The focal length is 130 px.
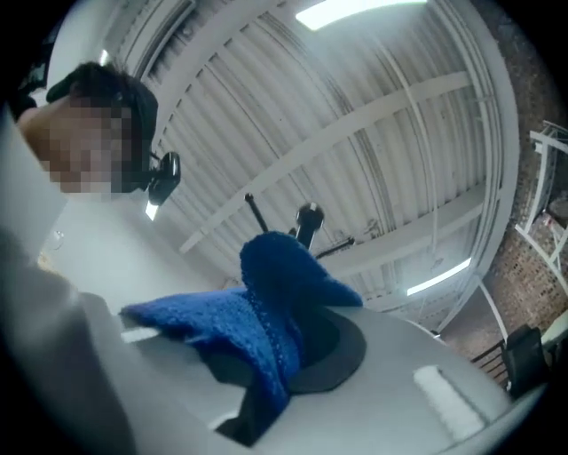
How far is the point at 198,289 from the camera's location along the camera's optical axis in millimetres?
2560

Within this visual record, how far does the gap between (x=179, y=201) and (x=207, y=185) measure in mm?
880

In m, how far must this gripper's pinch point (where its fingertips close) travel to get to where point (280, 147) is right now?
1.578

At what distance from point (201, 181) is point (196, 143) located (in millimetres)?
571

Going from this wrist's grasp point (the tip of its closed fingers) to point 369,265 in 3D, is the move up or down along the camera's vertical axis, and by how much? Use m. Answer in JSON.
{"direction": "down", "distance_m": 0.520}

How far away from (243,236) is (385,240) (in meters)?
2.269

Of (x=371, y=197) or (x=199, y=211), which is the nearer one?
(x=371, y=197)

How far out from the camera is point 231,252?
8.664 ft

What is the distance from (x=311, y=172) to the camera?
149.0 centimetres

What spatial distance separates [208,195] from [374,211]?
246.8 centimetres

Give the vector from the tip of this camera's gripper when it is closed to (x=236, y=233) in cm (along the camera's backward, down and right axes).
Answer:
(-217.5, 10.4, -88.5)

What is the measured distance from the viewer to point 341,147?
4.153ft

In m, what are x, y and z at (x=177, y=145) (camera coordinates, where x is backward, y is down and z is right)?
(-1.526, -1.207, -1.678)

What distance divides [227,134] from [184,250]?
7.764ft

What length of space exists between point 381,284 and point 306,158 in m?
2.894

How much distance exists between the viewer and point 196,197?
2001mm

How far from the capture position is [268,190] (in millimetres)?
1717

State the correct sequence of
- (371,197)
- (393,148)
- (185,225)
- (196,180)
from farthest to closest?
(185,225) > (196,180) > (371,197) > (393,148)

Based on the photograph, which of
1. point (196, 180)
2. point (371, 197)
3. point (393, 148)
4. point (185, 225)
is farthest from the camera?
point (185, 225)

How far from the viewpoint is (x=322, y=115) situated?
1123 mm

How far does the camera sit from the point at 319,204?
1.699m

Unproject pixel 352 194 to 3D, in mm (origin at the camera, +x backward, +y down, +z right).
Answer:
(-1536, -372, 810)

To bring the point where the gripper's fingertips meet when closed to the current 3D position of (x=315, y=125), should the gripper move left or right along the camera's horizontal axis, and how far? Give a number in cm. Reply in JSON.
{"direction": "right", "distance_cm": 30.3}

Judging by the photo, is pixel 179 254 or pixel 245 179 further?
pixel 179 254

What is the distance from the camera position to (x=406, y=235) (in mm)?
1461

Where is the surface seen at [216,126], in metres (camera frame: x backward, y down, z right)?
(-1.329, -1.207, -0.864)
